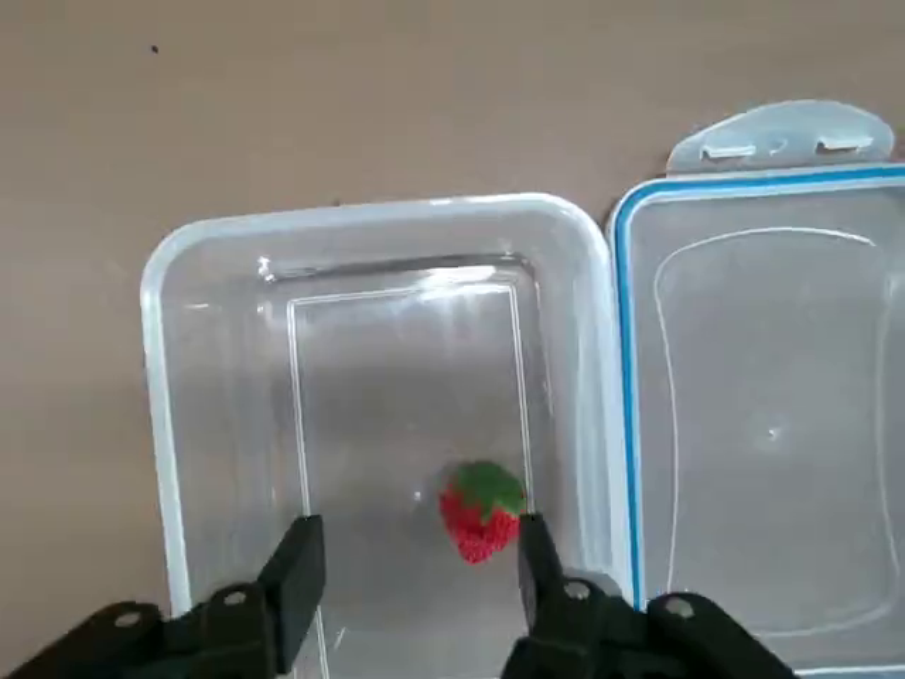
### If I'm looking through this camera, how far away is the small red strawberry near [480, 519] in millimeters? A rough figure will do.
199mm

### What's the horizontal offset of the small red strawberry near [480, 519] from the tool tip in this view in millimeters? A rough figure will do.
Right by 18mm

